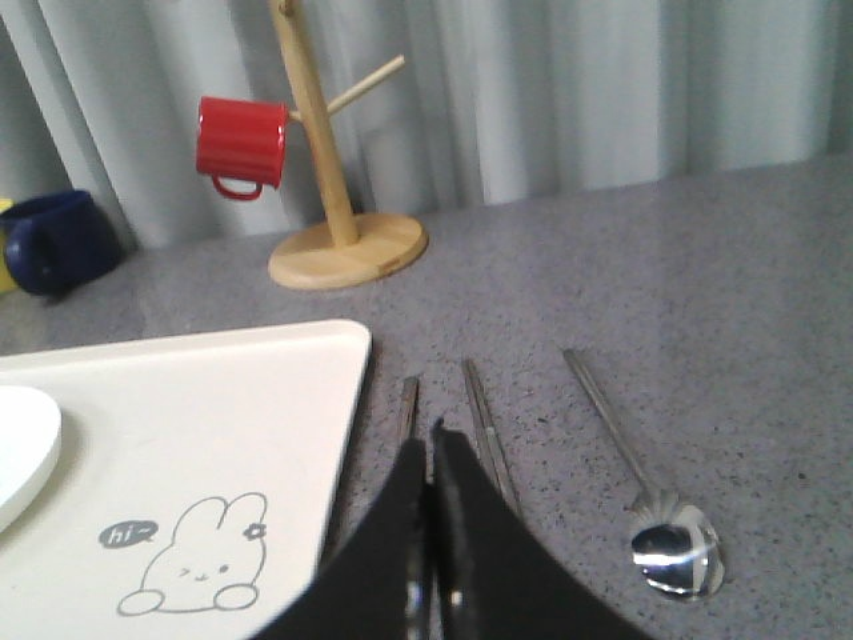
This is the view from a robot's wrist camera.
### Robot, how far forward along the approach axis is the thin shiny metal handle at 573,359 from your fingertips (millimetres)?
I'd say 277 millimetres.

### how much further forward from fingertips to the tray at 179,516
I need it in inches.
The tray at 179,516 is 7.5 inches ahead.

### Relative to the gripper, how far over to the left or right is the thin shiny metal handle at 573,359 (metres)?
Around 0.090 metres to the right.

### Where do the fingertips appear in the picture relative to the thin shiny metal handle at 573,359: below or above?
The fingertips appear below the thin shiny metal handle at 573,359 in the picture.

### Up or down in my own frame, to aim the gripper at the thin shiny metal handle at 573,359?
Move the gripper down.

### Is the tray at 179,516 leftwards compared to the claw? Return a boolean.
True

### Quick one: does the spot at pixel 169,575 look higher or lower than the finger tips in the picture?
In the picture, the spot at pixel 169,575 appears lower than the finger tips.

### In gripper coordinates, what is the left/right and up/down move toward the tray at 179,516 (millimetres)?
Go 133 millimetres to the left and 157 millimetres down.

